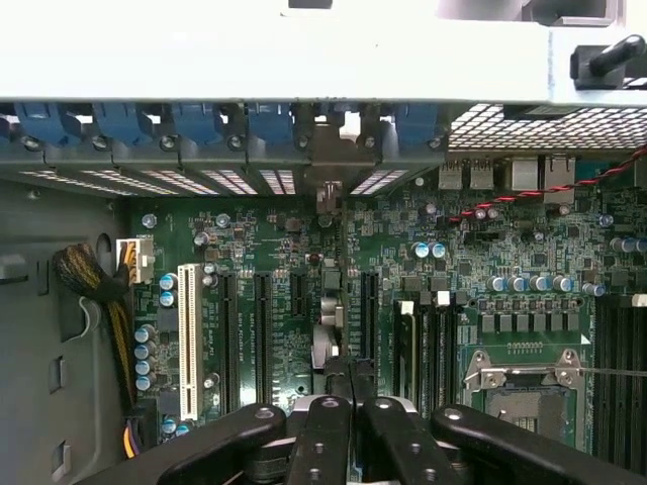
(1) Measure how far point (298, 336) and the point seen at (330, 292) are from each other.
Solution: 3.9 centimeters
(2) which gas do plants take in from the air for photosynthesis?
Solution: plants take in carbon dioxide.
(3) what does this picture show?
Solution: it shows the inside of an open computer case with a green motherboard, and a black gripper reaching in from the bottom.
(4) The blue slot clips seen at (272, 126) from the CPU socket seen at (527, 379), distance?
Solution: 21.8 centimeters
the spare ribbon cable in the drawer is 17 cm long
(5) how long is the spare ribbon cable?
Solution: the spare ribbon cable is 17 cm long.
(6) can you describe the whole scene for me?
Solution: a green circuit board full of slots, capacitors and connectors sits inside a metal computer case. a row of blue clips runs along the slot covers at the top, and a bundle of dark and yellow cables is plugged in on the left. a black gripper comes in from the bottom edge, and a thin twisted red and black wire crosses the upper right.
